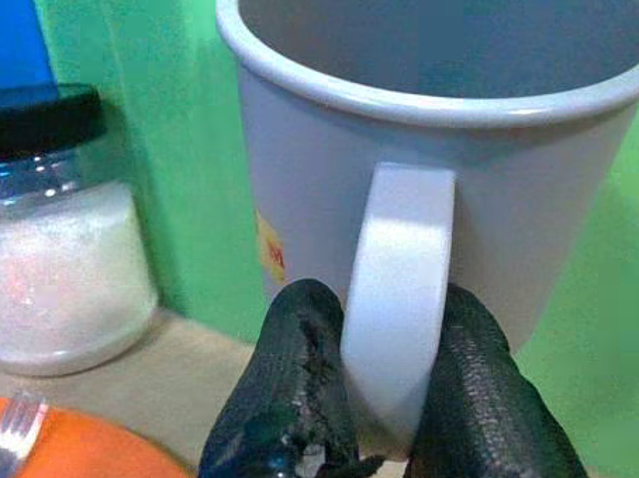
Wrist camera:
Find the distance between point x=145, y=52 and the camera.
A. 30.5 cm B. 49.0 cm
A. 30.5 cm
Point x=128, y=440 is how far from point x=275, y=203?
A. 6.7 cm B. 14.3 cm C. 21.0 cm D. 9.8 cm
C. 21.0 cm
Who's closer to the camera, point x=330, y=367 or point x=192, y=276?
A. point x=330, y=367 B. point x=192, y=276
A. point x=330, y=367
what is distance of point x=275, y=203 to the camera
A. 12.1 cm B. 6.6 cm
A. 12.1 cm
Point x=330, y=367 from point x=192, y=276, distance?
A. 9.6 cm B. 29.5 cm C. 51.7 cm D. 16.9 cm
B. 29.5 cm
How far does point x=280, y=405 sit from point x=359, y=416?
1.5 cm.
